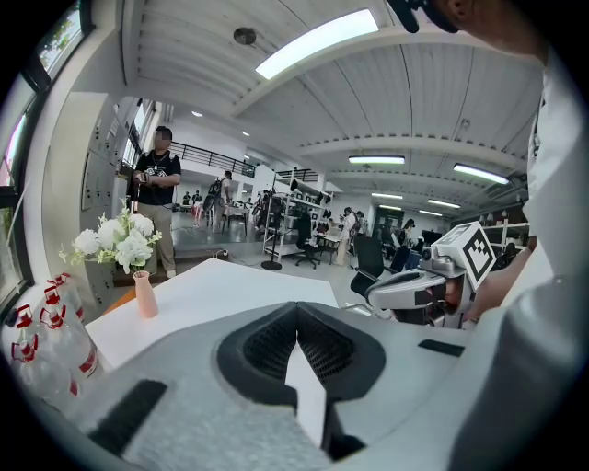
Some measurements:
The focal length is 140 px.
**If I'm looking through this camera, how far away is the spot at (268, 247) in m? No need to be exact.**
I'd estimate 3.3m.

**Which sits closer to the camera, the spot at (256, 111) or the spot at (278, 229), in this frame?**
The spot at (256, 111) is closer.

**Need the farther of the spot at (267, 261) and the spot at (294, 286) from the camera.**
The spot at (267, 261) lies farther out.

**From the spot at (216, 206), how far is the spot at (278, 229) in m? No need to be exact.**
Looks like 1.6m.

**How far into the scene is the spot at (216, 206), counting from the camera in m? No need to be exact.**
The depth is 3.1m.

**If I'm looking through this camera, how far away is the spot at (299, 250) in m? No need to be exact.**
3.6m or so.

